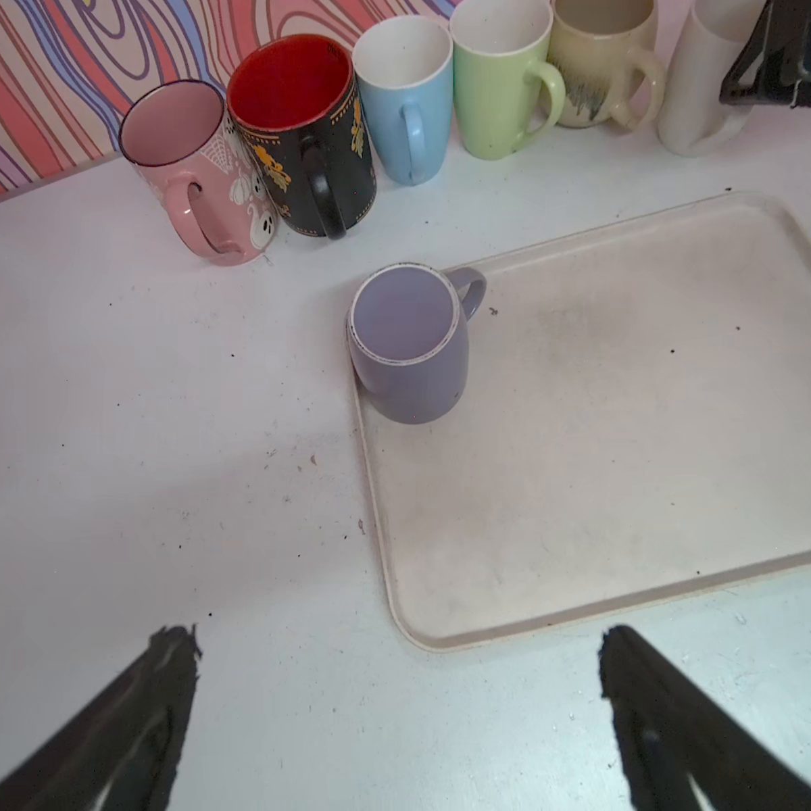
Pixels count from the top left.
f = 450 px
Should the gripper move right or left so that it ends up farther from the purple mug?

Left.

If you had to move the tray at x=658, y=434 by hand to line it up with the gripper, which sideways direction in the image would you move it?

Left.

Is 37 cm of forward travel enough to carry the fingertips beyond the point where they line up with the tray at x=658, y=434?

Yes.

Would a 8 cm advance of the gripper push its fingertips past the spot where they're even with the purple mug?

No.

